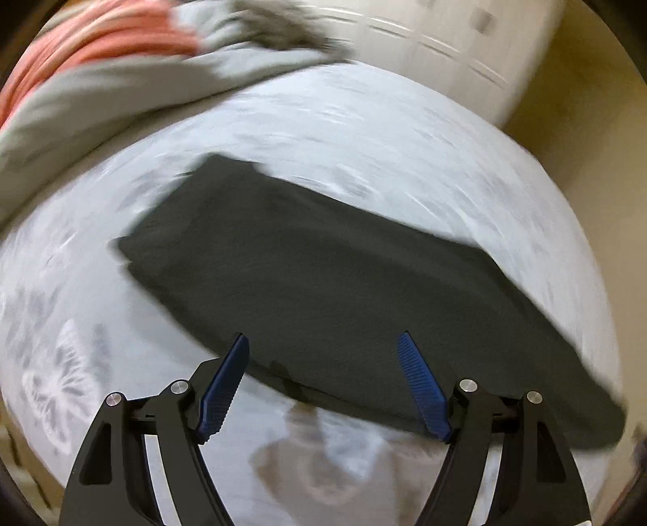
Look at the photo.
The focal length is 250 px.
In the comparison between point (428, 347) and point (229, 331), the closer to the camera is point (229, 331).
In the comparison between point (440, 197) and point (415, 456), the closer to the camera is point (415, 456).
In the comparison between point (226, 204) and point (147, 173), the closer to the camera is point (226, 204).
